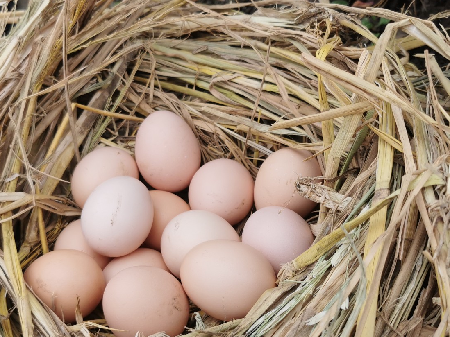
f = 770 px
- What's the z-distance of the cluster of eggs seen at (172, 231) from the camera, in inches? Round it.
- About 19 in.
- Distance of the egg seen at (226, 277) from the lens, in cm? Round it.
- The egg seen at (226, 277) sits about 44 cm away.
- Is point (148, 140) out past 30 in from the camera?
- no
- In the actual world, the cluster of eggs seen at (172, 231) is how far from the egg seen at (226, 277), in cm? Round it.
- Estimated: 6 cm.
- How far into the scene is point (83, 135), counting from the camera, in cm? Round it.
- 54 cm.
